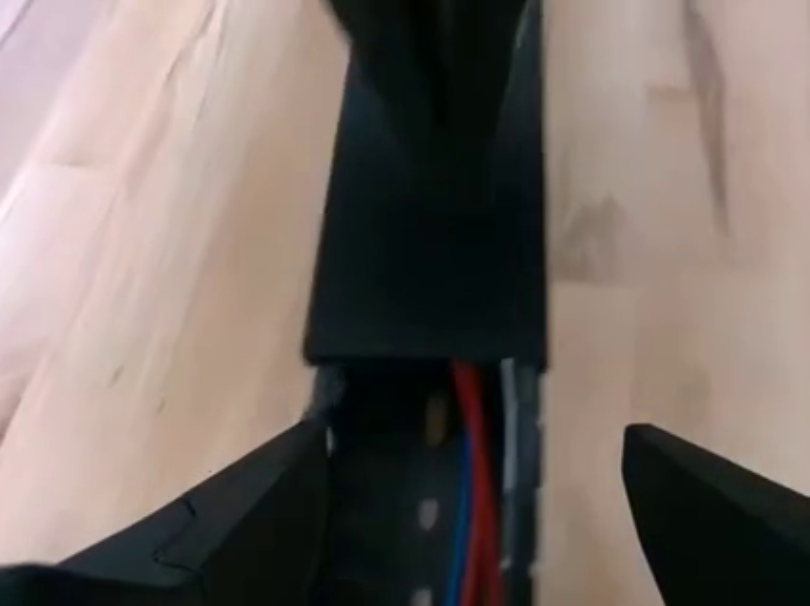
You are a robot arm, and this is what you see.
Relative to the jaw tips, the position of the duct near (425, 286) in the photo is higher.
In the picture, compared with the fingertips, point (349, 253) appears higher.
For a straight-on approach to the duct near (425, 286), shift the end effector 0 inches to the left and 1 inch up.
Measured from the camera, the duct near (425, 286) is 5 inches away.
